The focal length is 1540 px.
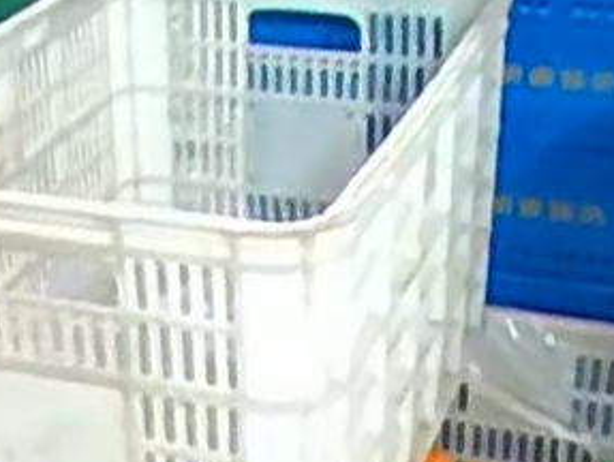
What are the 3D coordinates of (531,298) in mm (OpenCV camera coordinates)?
(176, 53, 1234)

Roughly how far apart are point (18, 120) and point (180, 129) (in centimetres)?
17.4

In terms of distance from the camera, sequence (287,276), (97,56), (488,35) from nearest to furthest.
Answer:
(287,276) → (488,35) → (97,56)

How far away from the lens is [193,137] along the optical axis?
49.08 inches

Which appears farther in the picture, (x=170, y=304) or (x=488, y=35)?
(x=488, y=35)

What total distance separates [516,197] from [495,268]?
59 millimetres

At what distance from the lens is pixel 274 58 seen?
3.794ft

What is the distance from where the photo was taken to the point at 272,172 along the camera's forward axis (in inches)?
49.14

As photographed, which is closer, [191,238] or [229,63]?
[191,238]

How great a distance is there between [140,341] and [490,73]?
34.1 centimetres

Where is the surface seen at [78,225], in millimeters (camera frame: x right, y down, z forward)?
(-120, -3, 802)

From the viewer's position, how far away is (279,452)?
32.67 inches

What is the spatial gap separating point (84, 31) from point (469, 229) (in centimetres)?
31.6

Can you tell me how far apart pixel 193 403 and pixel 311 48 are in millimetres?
402

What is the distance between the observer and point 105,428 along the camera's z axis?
0.89 metres

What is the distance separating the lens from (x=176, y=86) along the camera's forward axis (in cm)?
121.6

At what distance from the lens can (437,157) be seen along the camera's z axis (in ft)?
3.12

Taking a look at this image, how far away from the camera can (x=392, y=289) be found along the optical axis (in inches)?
35.70

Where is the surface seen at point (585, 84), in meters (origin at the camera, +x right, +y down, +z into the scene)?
(0.204, -0.108, 1.165)

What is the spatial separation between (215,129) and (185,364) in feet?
1.40

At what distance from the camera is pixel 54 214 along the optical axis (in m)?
0.80

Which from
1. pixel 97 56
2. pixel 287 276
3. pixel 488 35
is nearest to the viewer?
pixel 287 276

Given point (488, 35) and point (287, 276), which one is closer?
point (287, 276)
